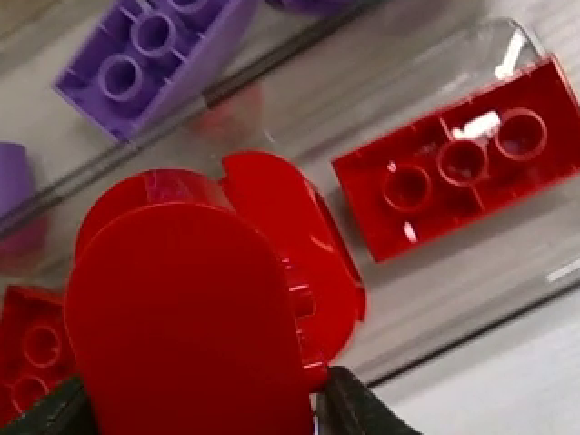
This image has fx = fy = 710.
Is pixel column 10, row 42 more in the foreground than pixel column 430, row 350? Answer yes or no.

no

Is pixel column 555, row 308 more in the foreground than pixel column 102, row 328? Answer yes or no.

no

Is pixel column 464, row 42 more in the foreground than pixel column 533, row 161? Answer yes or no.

no

